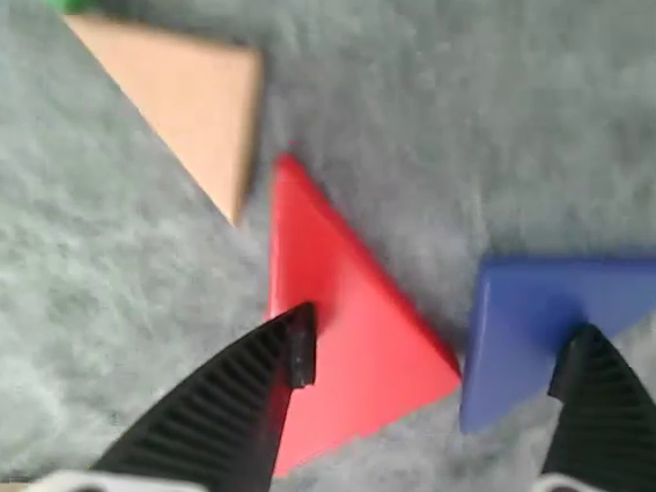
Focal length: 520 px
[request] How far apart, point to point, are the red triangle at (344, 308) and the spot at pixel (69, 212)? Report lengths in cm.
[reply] Close to 6.5 centimetres.
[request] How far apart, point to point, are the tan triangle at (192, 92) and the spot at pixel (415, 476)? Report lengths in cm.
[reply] Close to 12.2 centimetres.
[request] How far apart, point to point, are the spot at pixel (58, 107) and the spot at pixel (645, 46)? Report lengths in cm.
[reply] Close to 11.4 centimetres.
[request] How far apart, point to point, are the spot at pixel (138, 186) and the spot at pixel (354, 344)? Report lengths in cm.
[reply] Close to 6.1 centimetres.
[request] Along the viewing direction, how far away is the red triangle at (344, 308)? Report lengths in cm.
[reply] Roughly 12.2 centimetres from the viewpoint.
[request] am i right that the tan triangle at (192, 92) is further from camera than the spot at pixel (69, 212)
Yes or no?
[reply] no
